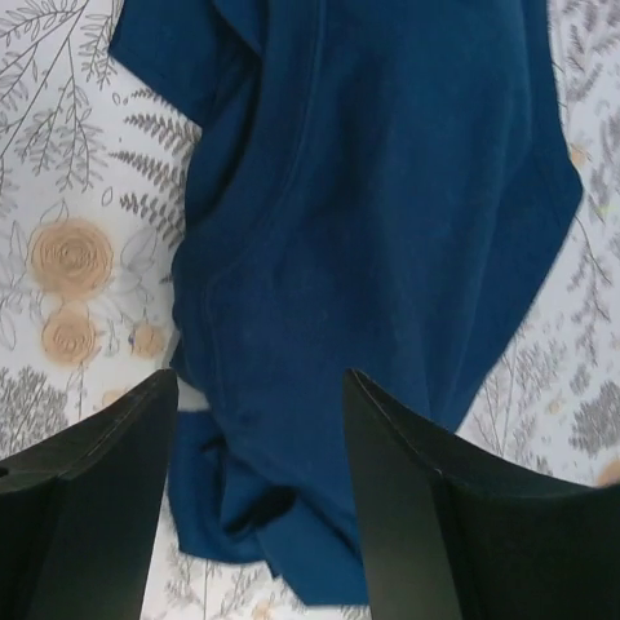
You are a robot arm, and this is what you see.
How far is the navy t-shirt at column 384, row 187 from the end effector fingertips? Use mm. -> 116 mm
